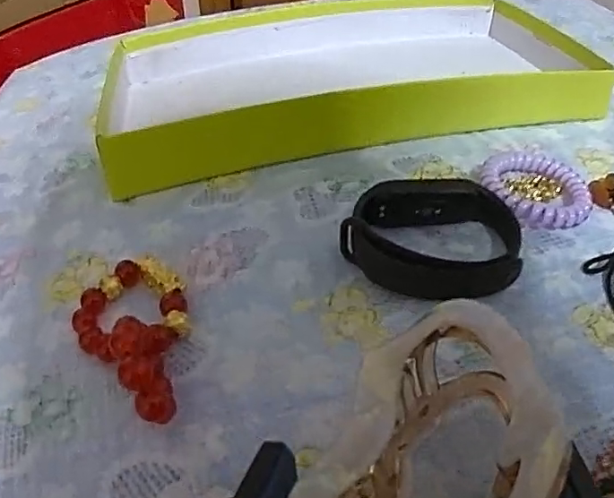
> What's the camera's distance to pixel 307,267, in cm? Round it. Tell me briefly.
The z-distance from the camera to pixel 307,267 is 20 cm.
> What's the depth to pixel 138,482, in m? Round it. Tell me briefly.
From where the picture was taken, pixel 138,482 is about 0.14 m away.
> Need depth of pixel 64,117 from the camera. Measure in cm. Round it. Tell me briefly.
From the lens, pixel 64,117 is about 32 cm away.
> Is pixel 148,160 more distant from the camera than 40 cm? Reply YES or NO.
NO.
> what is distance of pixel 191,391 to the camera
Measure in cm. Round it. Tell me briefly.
The distance between the lens and pixel 191,391 is 16 cm.
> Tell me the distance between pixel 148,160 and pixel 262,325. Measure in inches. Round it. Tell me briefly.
The distance separating pixel 148,160 and pixel 262,325 is roughly 4 in.
